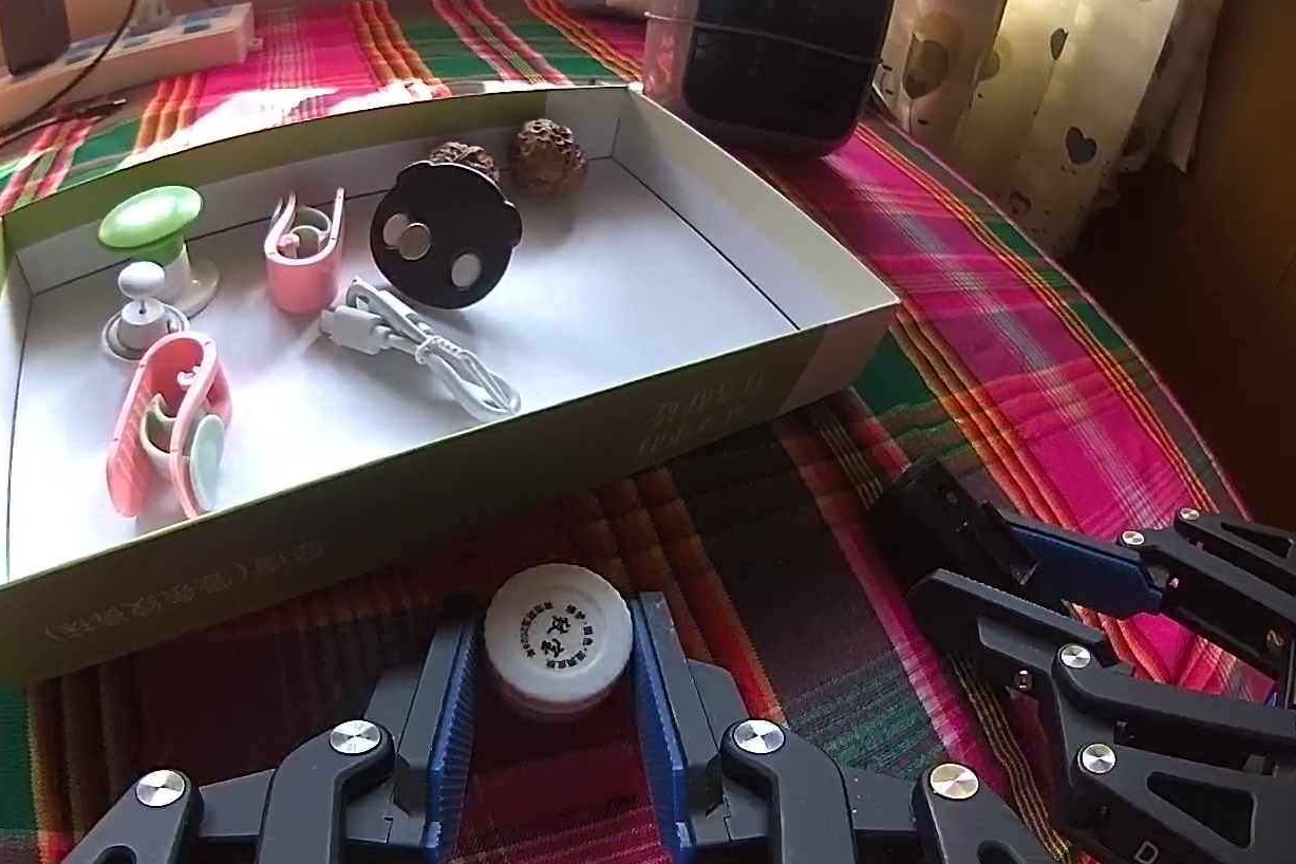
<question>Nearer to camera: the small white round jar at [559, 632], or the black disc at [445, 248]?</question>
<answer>small white round jar</answer>
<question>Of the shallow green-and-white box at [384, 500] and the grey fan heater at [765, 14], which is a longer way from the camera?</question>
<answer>grey fan heater</answer>
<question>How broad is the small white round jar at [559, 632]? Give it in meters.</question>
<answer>0.026</answer>
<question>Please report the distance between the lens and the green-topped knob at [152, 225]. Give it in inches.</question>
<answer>5.9</answer>
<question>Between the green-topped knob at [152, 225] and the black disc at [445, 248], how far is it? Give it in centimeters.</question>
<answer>8.6</answer>
